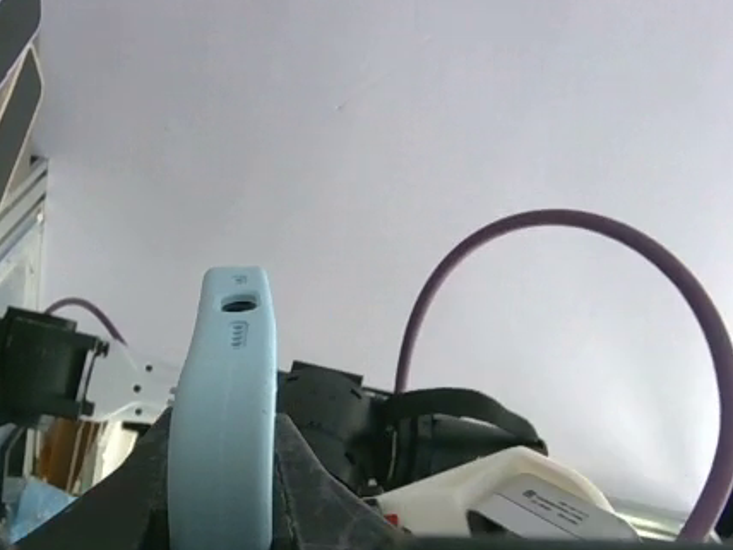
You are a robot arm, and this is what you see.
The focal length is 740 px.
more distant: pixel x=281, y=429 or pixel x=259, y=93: pixel x=259, y=93
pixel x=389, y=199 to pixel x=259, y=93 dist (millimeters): 183
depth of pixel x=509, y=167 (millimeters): 828
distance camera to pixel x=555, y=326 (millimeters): 926
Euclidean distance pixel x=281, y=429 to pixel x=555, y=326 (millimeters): 839
